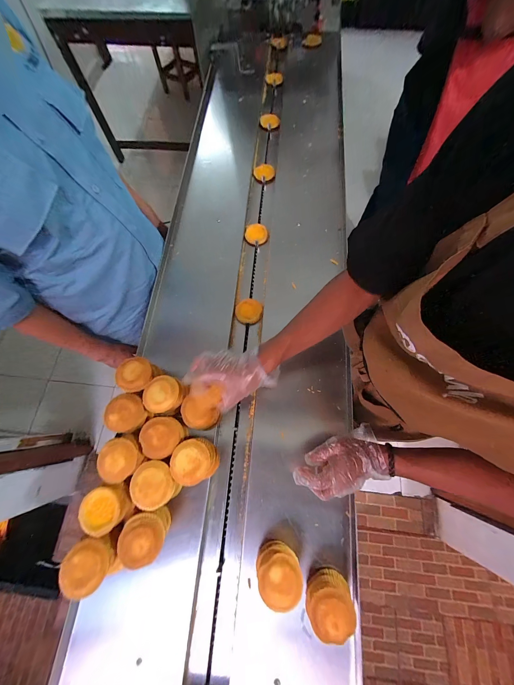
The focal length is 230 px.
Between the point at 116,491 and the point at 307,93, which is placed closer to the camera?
the point at 116,491

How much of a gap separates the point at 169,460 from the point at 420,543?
154.7cm

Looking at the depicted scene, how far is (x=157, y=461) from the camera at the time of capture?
1.394ft

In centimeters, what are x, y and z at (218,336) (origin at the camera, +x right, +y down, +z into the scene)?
(-16.9, -2.6, 101.3)

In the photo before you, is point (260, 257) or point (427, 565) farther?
point (427, 565)

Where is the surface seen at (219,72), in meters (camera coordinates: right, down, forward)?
(-0.151, -1.085, 0.936)

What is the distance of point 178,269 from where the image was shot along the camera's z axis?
889mm

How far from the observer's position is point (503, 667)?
3.708 feet

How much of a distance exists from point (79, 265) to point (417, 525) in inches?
64.32

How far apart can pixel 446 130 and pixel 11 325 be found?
4.192ft

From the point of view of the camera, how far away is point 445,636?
1.187 metres

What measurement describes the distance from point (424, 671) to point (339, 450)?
1772 mm

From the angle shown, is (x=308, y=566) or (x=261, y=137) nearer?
(x=308, y=566)

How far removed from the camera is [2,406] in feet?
4.158

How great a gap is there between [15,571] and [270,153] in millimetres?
2875

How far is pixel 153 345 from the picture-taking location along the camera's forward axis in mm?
845

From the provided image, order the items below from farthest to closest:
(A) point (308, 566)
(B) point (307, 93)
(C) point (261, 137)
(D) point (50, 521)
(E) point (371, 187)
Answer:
(E) point (371, 187)
(D) point (50, 521)
(B) point (307, 93)
(C) point (261, 137)
(A) point (308, 566)

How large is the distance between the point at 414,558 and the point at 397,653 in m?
0.497

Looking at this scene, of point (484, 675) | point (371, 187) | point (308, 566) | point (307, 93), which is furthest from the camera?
point (371, 187)

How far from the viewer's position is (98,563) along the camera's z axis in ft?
1.236

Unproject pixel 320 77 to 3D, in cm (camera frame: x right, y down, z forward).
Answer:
(28.3, -118.0, 103.6)

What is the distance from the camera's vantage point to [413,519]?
110.6 centimetres

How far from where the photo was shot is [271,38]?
3.200 feet
